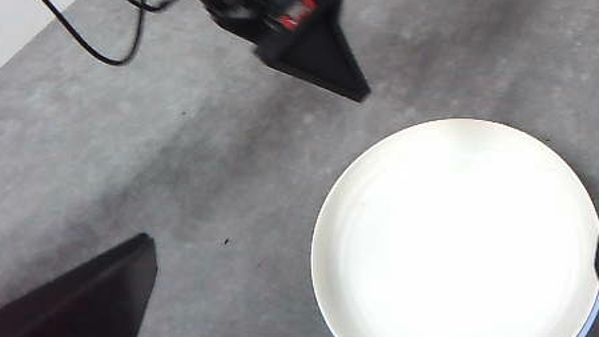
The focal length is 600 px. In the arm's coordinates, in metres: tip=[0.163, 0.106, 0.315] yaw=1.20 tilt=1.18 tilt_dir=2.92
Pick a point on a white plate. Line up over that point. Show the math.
White plate: at (458, 232)
Going straight down, the gripper lands: below the image
Offset right in the image ≈ -0.028 m
Offset up in the image ≈ 0.184 m
Image right, in the arm's axes = (cos(yaw), sin(yaw)) = (cos(1.20), sin(1.20)) = (0.362, 0.932)
Image up, in the arm's axes = (-sin(yaw), cos(yaw)) = (-0.932, 0.362)
Move = offset right * image right + offset up * image up = -0.028 * (0.362, 0.932) + 0.184 * (-0.932, 0.362) = (-0.182, 0.041) m
New position = tip + move = (0.163, 0.106) + (-0.182, 0.041) = (-0.019, 0.147) m
Distance to move = sqrt((-0.182)^2 + 0.041^2) = 0.187 m
Already lined up (within 0.02 m)? 0.187 >= 0.02, so no
